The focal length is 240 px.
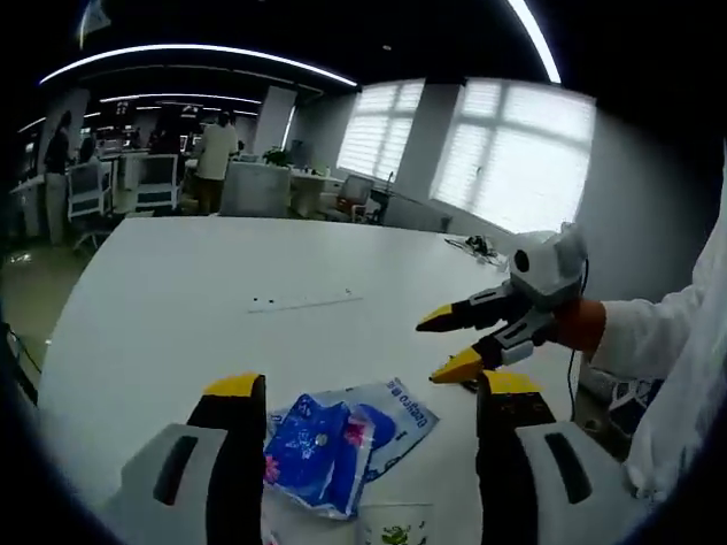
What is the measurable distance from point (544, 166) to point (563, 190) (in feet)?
1.027

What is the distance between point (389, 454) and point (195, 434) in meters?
0.268

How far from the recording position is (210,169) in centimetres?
201.1

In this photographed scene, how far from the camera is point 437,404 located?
33.7 cm

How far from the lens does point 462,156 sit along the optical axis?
8.118ft

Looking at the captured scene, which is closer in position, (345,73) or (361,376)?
(361,376)

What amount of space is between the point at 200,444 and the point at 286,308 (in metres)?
0.433

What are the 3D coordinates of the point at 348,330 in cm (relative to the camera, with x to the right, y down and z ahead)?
(-2.9, 11.3, 46.3)

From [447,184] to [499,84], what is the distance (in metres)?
1.532

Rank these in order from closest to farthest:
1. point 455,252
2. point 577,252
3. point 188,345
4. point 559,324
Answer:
point 577,252 < point 559,324 < point 188,345 < point 455,252

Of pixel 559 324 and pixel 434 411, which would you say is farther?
pixel 434 411

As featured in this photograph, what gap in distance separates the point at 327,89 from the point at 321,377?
605.2 cm

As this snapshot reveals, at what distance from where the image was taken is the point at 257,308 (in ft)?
1.442

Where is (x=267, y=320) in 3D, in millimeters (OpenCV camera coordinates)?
(-179, 88, 419)

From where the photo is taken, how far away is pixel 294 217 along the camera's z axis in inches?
152.61

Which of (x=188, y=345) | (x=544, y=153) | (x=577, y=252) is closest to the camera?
(x=577, y=252)

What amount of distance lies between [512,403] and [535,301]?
16.4cm

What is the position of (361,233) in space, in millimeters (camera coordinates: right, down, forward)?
(-11, -177, 1105)

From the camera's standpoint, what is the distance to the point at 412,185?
3.042 metres

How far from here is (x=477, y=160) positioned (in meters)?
2.326

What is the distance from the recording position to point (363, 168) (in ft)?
12.690

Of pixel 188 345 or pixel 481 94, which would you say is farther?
pixel 481 94

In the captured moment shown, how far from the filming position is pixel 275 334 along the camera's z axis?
0.393 m
